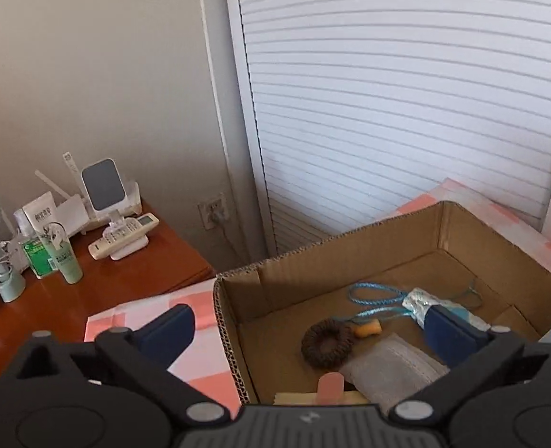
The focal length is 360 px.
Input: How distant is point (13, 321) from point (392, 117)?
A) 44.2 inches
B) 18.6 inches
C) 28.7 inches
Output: C
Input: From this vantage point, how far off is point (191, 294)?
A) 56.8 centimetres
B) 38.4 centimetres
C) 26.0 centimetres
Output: B
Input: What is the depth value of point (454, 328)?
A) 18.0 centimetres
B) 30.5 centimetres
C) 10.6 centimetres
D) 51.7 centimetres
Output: C
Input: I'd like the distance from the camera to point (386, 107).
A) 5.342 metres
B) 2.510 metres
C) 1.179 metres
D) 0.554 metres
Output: D
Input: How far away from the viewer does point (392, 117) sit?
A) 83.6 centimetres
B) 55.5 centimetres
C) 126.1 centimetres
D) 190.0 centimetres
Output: B
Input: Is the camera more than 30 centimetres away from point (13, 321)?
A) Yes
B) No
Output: A
